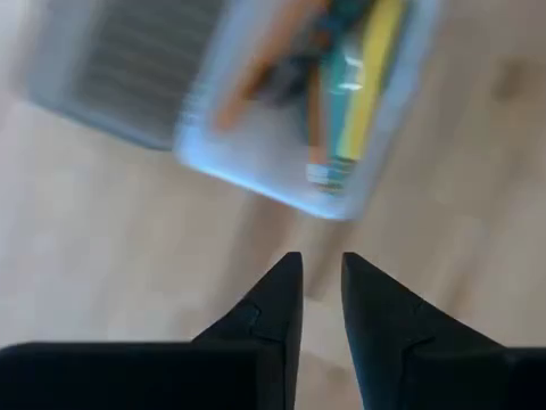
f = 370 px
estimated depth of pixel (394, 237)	29.0 cm
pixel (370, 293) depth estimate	7.8 cm
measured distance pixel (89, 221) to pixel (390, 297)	30.0 cm
